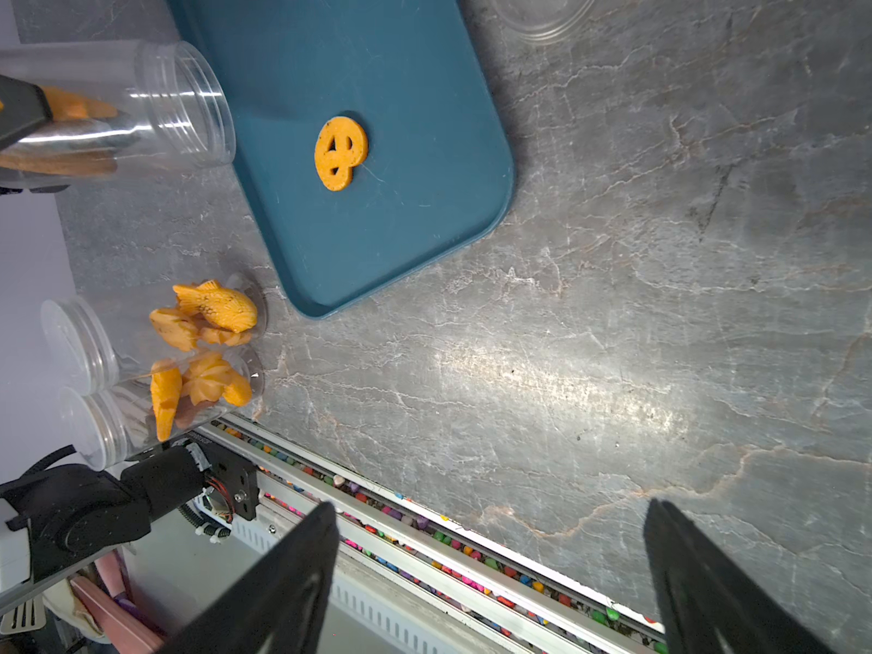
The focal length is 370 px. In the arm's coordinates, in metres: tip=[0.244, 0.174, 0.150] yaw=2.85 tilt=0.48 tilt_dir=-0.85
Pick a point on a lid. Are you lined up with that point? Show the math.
Lid: pixel (94, 423)
Going straight down, the gripper lands at: (588, 358)
Gap right in the image ≈ -0.321 m
Gap up in the image ≈ -0.056 m
Image right, in the arm's axes = (cos(yaw), sin(yaw)) = (cos(2.85), sin(2.85)) = (-0.958, 0.287)
Image up, in the arm's axes = (-sin(yaw), cos(yaw)) = (-0.287, -0.958)
Move = gap right * image right + gap up * image up = -0.321 * (-0.958, 0.287) + (-0.056) * (-0.287, -0.958) = (0.324, -0.038) m
Target = tip + move = (0.244, 0.174) + (0.324, -0.038) = (0.568, 0.136) m
Distance to move = sqrt(0.324^2 + (-0.038)^2) = 0.326 m
Lined up (within 0.02 m)? 0.326 >= 0.02, so no
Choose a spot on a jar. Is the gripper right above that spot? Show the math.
Jar: pixel (108, 346)
Going straight down, the gripper lands at: (588, 358)
Gap right in the image ≈ -0.301 m
Gap up in the image ≈ -0.003 m
Image right, in the arm's axes = (cos(yaw), sin(yaw)) = (cos(2.85), sin(2.85)) = (-0.958, 0.287)
Image up, in the arm's axes = (-sin(yaw), cos(yaw)) = (-0.287, -0.958)
Move = gap right * image right + gap up * image up = -0.301 * (-0.958, 0.287) + (-0.003) * (-0.287, -0.958) = (0.289, -0.084) m
Target = tip + move = (0.244, 0.174) + (0.289, -0.084) = (0.533, 0.090) m
Distance to move = sqrt(0.289^2 + (-0.084)^2) = 0.301 m
Lined up (within 0.02 m)? 0.301 >= 0.02, so no
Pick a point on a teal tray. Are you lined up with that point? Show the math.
Teal tray: pixel (308, 62)
Going straight down, the gripper lands at: (588, 358)
Gap right in the image ≈ -0.205 m
Gap up in the image ≈ 0.179 m
Image right, in the arm's axes = (cos(yaw), sin(yaw)) = (cos(2.85), sin(2.85)) = (-0.958, 0.287)
Image up, in the arm's axes = (-sin(yaw), cos(yaw)) = (-0.287, -0.958)
Move = gap right * image right + gap up * image up = -0.205 * (-0.958, 0.287) + 0.179 * (-0.287, -0.958) = (0.145, -0.230) m
Target = tip + move = (0.244, 0.174) + (0.145, -0.230) = (0.389, -0.056) m
Distance to move = sqrt(0.145^2 + (-0.230)^2) = 0.272 m
Lined up (within 0.02 m)? 0.272 >= 0.02, so no
